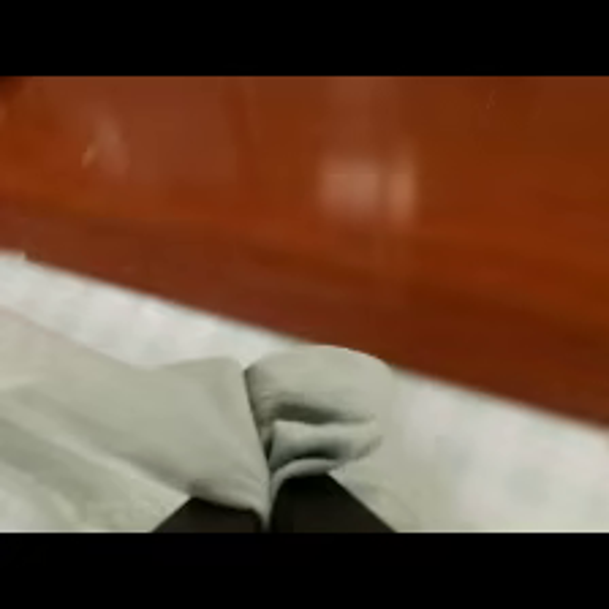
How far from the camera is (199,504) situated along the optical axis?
0.467 feet
